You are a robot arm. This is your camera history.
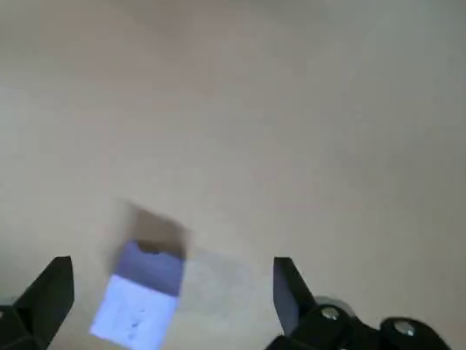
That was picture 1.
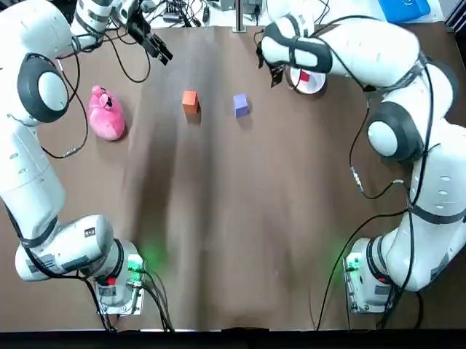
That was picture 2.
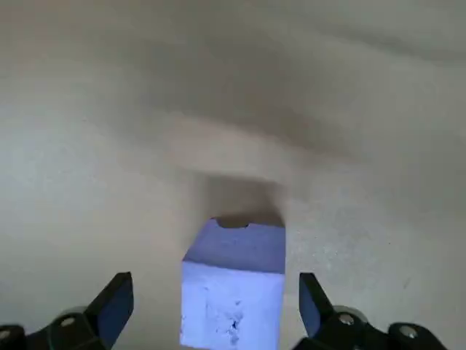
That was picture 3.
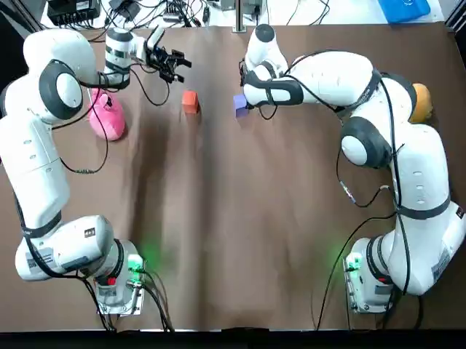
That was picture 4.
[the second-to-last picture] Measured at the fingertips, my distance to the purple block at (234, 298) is 16mm.
